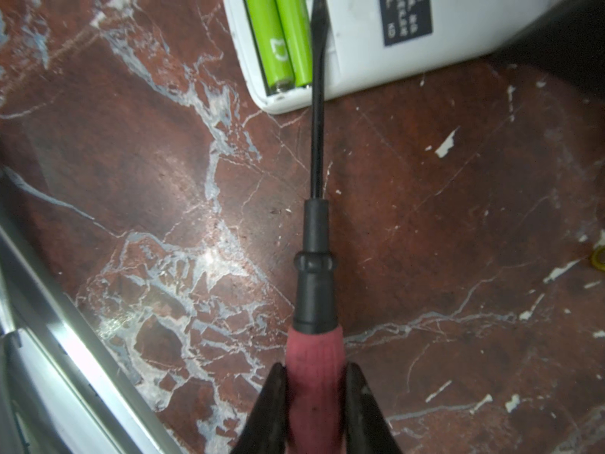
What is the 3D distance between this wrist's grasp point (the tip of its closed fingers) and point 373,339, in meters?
0.04

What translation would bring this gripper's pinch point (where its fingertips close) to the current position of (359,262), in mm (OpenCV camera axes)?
(23, -36, 21)

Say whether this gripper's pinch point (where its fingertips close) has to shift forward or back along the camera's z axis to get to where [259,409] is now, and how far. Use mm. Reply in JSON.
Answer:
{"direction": "back", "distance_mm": 23}

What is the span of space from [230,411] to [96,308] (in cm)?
7.9

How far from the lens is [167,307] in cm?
12.3

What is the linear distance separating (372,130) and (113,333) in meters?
0.15

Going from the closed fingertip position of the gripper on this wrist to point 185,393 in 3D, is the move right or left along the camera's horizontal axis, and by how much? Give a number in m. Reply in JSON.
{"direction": "left", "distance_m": 0.060}

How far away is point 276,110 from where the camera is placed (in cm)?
10.6

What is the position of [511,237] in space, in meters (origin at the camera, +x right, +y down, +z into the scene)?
(0.093, 0.005, 0.110)

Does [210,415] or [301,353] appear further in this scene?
[210,415]

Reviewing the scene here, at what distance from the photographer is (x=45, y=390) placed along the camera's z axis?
0.428 ft

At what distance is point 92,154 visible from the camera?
0.387ft

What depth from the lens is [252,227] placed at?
117 millimetres

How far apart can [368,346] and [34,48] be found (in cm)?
19.2

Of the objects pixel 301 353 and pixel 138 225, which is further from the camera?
pixel 138 225

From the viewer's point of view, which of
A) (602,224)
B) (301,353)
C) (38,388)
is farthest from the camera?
(38,388)

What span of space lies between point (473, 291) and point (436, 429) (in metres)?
0.07

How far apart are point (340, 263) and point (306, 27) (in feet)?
0.29

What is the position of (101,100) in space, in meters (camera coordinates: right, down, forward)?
(-0.087, -0.052, 0.115)

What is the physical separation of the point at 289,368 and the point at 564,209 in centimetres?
13.2

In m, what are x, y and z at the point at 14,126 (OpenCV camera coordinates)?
(-0.127, -0.042, 0.119)

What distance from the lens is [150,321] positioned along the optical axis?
0.12m

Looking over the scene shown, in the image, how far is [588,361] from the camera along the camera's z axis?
4.47 inches

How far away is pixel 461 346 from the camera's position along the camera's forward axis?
116mm

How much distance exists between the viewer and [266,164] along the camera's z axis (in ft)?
0.37

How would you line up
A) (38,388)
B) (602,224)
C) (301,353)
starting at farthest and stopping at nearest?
(38,388) → (602,224) → (301,353)

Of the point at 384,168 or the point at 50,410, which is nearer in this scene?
the point at 384,168
